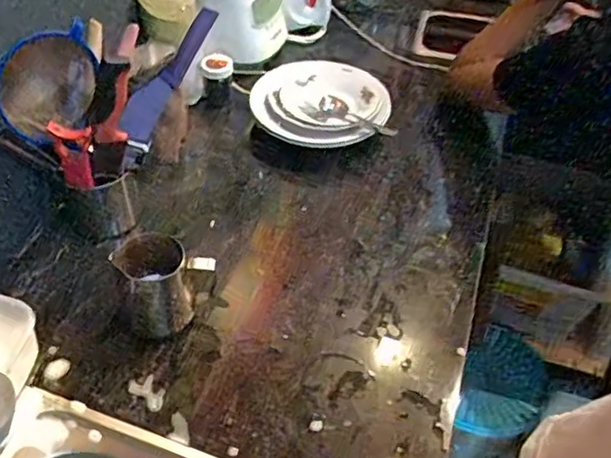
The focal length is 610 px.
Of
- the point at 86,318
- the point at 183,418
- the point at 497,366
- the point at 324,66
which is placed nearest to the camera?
the point at 183,418

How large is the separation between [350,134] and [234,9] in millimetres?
308

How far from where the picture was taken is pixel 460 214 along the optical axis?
3.165 feet

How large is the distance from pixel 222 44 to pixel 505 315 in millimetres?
921

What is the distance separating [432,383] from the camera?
736 millimetres

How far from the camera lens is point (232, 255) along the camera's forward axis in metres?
0.848

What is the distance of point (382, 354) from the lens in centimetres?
76.0

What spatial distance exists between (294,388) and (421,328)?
7.36 inches

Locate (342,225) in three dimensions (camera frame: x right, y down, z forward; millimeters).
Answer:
(52, -5, 902)

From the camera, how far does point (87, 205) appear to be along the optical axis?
804 mm

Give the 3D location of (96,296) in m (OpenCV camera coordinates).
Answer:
(-0.263, 0.085, 0.748)

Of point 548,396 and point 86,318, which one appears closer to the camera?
point 86,318

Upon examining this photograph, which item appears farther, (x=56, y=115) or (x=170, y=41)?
(x=170, y=41)

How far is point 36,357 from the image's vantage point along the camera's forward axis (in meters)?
0.703

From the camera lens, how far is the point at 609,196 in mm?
1389

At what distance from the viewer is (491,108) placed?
1.055 m

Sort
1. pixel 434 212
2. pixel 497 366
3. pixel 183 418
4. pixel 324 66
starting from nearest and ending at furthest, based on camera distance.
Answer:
1. pixel 183 418
2. pixel 434 212
3. pixel 324 66
4. pixel 497 366

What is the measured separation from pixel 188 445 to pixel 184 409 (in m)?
0.045

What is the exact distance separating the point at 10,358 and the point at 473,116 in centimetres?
80.1

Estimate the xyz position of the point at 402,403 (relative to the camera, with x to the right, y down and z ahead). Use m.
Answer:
(0.109, 0.199, 0.713)

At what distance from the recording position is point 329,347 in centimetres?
75.9

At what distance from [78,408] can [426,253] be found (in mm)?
498

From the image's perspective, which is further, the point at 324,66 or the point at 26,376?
the point at 324,66
